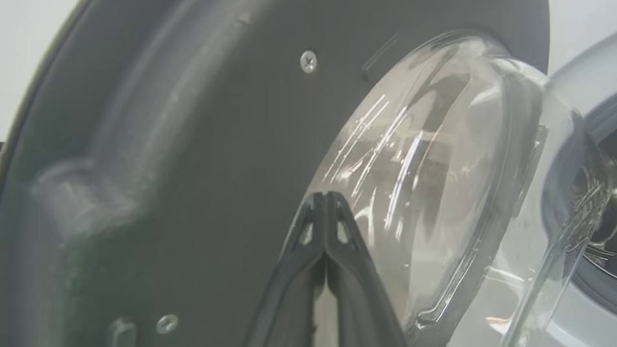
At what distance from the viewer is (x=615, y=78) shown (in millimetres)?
312

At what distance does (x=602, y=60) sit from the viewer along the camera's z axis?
31.1cm

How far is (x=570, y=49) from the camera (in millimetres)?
316

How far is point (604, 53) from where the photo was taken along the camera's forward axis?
30.8 centimetres
